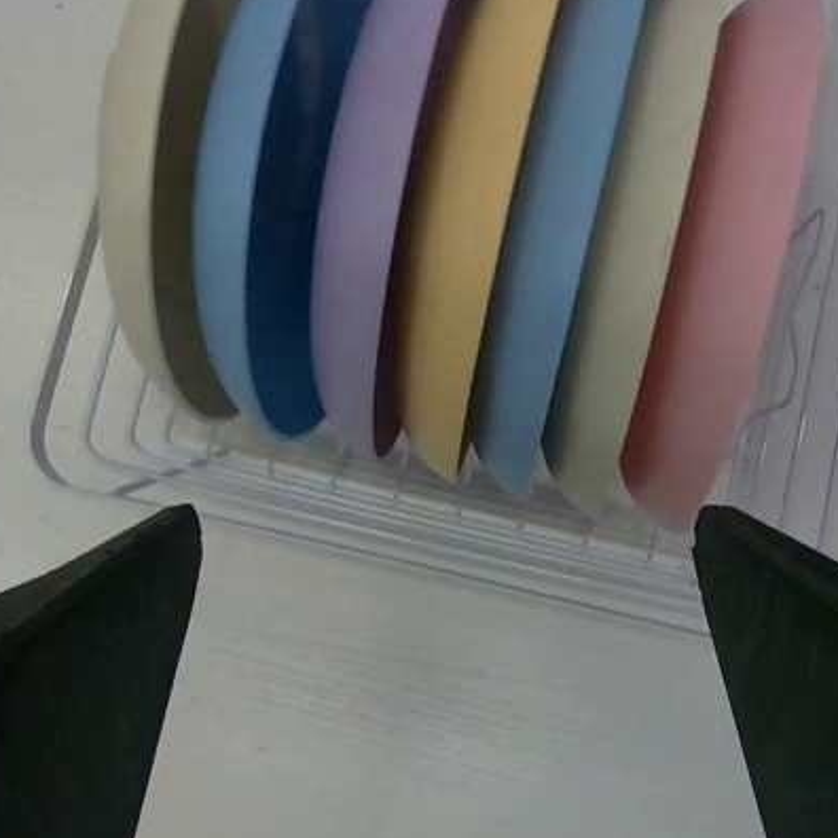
Camera-to-pink plate @ x=771, y=51 range? Answer in inches. 8.5 inches
What's the camera depth reading for the blue plate @ x=587, y=68? Answer in inches. 8.5 inches
For alignment with the pink plate @ x=771, y=51, what lateral step should the arm take? Answer in inches. right 3.4 inches
If you want to line up with the blue plate @ x=587, y=68, is it a left or a right move? right
